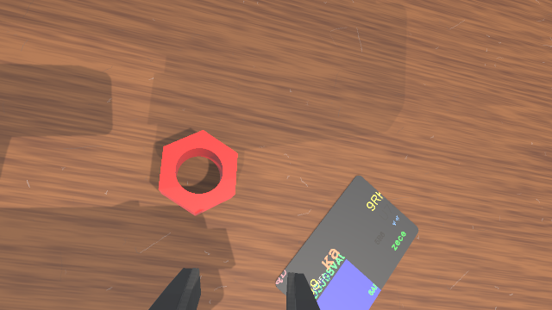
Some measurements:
Should the end effector go left or right so it's aligned with the spot at pixel (38, 136)? Answer: left
Distance of the card from the gripper fingertips (m)? Round it. Answer: approximately 0.12m
Before approaching the nut, how far must I move horizontally and vertically to be lined up (m)? Round it. Answer: 0.03m left / 0.01m up
The spot at pixel (122, 12): left or right of the hand? Answer: left
Compute the lateral displacement of the spot at pixel (427, 308) from the center of the fingertips. (Unit: m) Round it. Answer: 0.10m right
How much reach is still needed along the approach axis to get level with the nut (m)? Round it. Answer: approximately 0.09m
